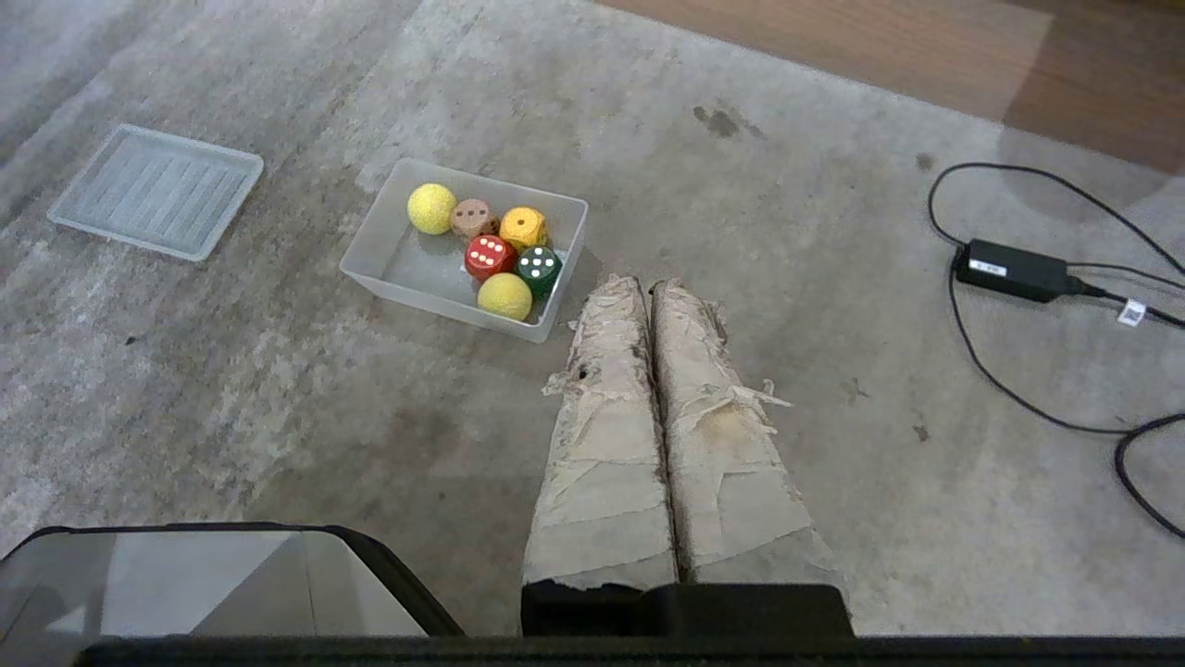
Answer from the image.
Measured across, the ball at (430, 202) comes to 0.06 metres.
